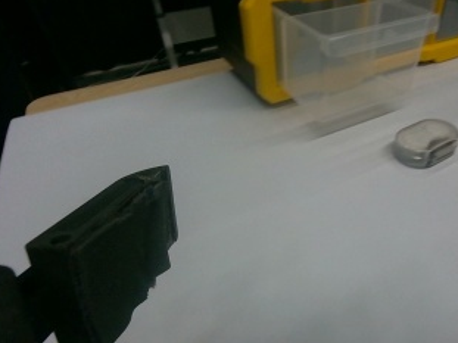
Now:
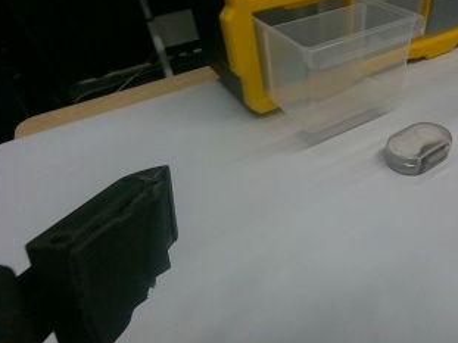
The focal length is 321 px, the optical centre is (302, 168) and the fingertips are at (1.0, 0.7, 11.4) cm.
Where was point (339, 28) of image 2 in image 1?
[353, 24]
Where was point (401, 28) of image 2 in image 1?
[415, 24]
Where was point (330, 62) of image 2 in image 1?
[347, 51]
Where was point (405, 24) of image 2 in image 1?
[420, 21]
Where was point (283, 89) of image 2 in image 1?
[296, 80]
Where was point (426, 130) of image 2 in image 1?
[435, 126]
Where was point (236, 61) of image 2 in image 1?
[252, 48]
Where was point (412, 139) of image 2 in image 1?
[421, 134]
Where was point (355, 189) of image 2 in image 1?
[363, 178]
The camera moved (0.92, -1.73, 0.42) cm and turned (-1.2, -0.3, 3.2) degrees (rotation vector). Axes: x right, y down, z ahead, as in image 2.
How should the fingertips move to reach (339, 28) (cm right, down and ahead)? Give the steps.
Same point in image 1: (353, 24)
Lens distortion: small
Without the rotation = (353, 24) rotated by (1.2, 0.3, -3.2) degrees = (347, 13)
Shift in y = 13 - 28 = -15 px
Pixels from centre = 13 - 168 = -155 px
Depth = (focal length * move down - pixels from centre * move ahead) / shift = (321 * (-1.73) - (-155) * 0.42) / (-15) = (-555.33 - (-65.1)) / (-15) = -490.23 / (-15) = 32.7 cm
Right of the camera = (x - centre x) * depth / focal length = (339 - 302) * 32.7 / 321 = 3.8 cm
Down from the camera = (y - centre y) * depth / focal length = (28 - 168) * 32.7 / 321 = -14.3 cm
Offset = (right, down, depth) - fingertips = (3.8, -14.3, 32.7) - (1.0, 0.7, 11.4) = (2.8, -15.0, 21.3) cm
Between the fingers? no
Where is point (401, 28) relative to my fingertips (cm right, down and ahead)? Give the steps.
Same point in image 1: (415, 24)
Lens distortion: small
Without the rotation = (415, 24) rotated by (1.2, 0.3, -3.2) degrees = (410, 9)
Shift in y = 9 - 28 = -19 px
Pixels from centre = 9 - 168 = -159 px
Depth = (focal length * move down - pixels from centre * move ahead) / shift = (321 * (-1.73) - (-159) * 0.42) / (-19) = (-555.33 - (-66.78)) / (-19) = -488.55 / (-19) = 25.7 cm
Right of the camera = (x - centre x) * depth / focal length = (401 - 302) * 25.7 / 321 = 7.9 cm
Down from the camera = (y - centre y) * depth / focal length = (28 - 168) * 25.7 / 321 = -11.2 cm
Offset = (right, down, depth) - fingertips = (7.9, -11.2, 25.7) - (1.0, 0.7, 11.4) = (6.9, -11.9, 14.3) cm
Between the fingers? no
